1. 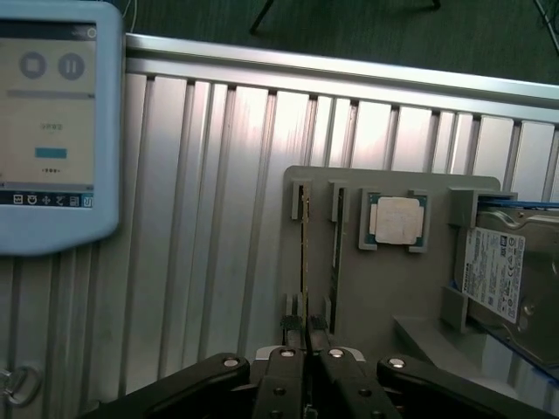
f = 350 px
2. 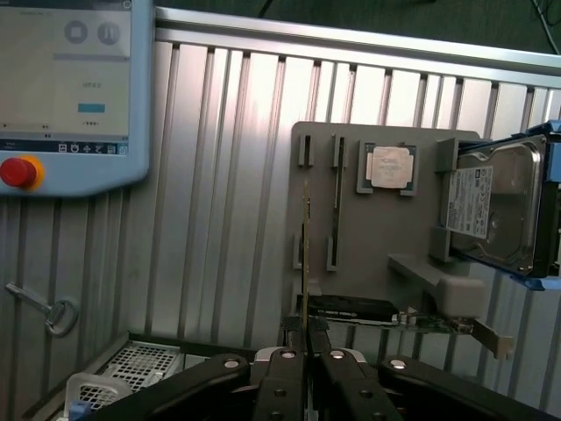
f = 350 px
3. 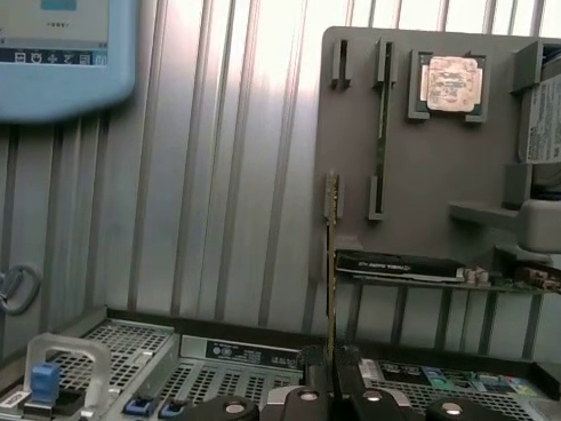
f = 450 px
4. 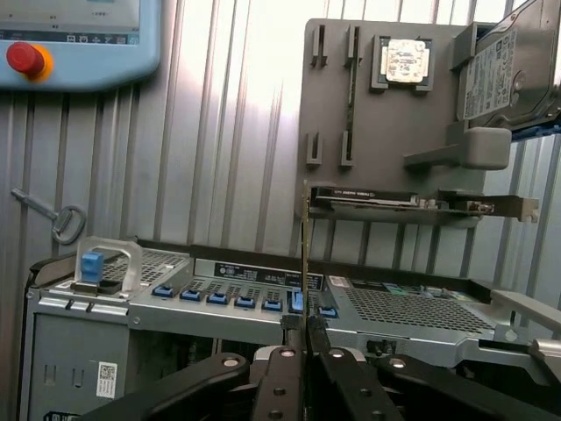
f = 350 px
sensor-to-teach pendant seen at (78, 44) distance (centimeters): 34.7
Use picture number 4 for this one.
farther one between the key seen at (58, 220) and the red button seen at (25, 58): key
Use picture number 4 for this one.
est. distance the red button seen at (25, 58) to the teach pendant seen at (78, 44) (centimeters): 5.1
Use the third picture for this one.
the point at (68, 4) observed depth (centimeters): 36.1
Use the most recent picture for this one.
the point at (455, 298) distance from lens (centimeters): 34.8
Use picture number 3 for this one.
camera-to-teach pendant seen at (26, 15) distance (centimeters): 36.3
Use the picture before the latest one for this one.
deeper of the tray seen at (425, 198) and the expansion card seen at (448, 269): tray
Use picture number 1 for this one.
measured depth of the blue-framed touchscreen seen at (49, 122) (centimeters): 30.6
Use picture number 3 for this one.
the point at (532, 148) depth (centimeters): 34.0
